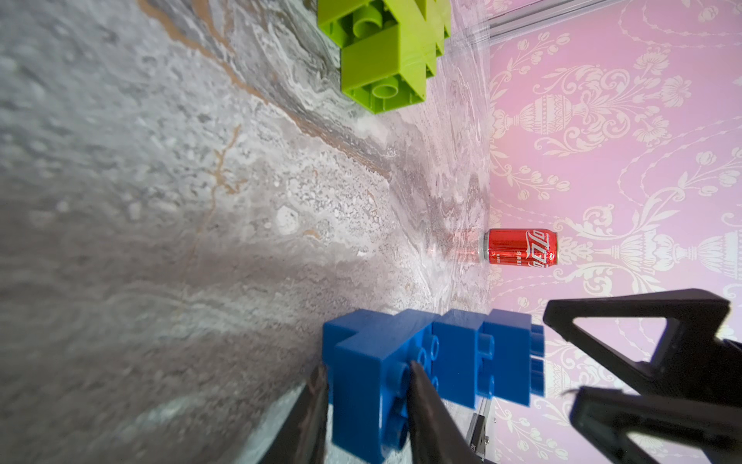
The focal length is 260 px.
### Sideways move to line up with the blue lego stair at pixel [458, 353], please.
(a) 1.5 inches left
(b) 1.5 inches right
b

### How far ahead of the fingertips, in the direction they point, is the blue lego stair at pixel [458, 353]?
0.6 inches

